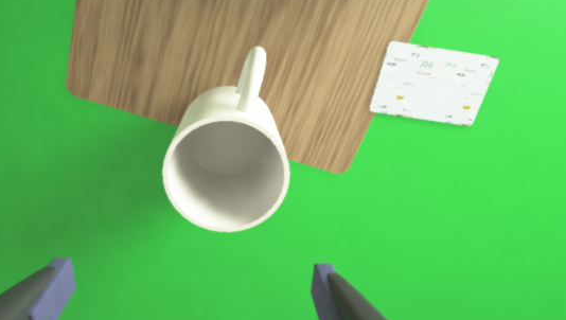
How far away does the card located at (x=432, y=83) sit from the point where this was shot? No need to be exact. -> The depth is 322 millimetres.
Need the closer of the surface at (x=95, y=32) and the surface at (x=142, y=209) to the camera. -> That's the surface at (x=95, y=32).
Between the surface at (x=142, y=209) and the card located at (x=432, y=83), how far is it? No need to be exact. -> The distance is about 265 millimetres.
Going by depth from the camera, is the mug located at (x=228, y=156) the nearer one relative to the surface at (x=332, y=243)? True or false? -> true
